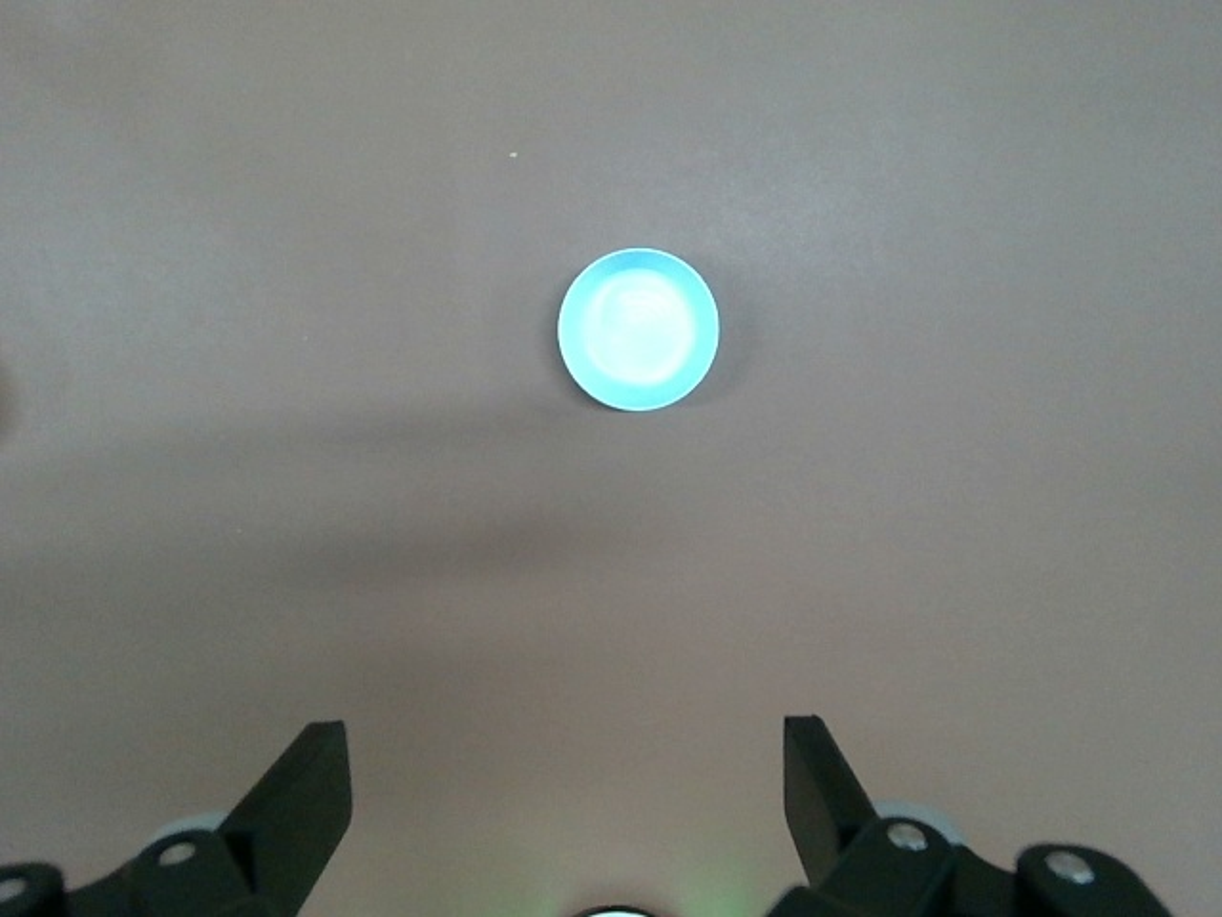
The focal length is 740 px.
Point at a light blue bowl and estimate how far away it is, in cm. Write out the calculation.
Location: (638, 314)
Opposite edges: (558, 329), (718, 329)
Apparent size = 718 − 558 = 160 px
Real size ≈ 12.3 cm
Depth = focal length × real size ÷ apparent size = 740 × 12.3 ÷ 160 = 56.9 cm
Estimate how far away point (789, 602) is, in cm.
63.8
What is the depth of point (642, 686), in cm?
65.9
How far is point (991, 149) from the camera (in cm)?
55.6
